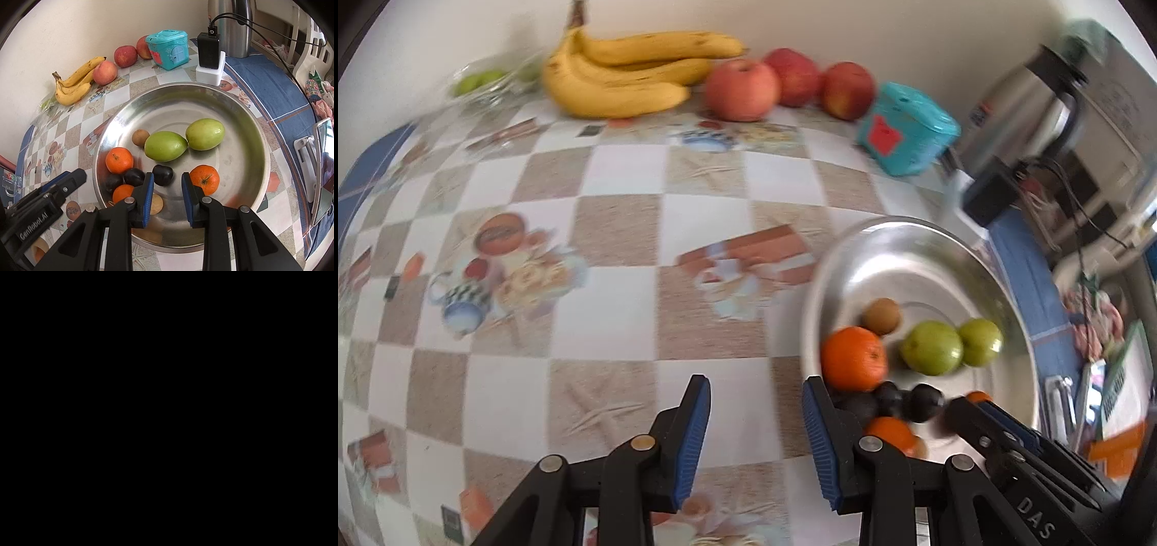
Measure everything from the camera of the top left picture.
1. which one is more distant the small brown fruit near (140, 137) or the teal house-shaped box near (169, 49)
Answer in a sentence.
The teal house-shaped box is the farther one.
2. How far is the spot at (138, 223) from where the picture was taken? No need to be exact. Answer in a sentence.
It's about 65 mm away.
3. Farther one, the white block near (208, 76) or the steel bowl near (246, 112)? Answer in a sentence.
The white block is further away.
